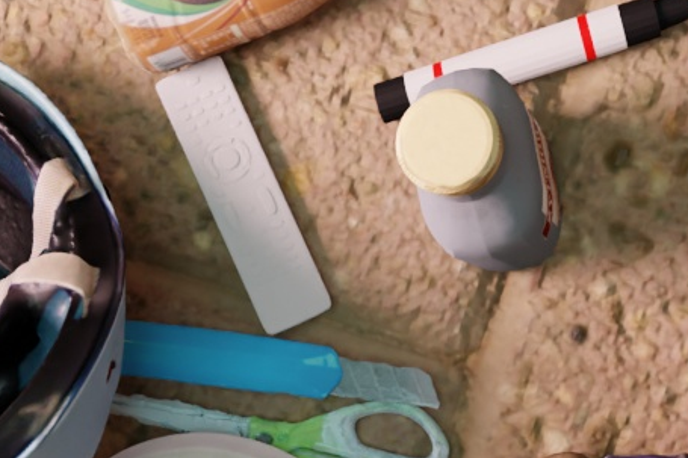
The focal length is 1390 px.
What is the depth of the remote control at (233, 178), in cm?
64.4
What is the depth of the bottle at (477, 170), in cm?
54.0
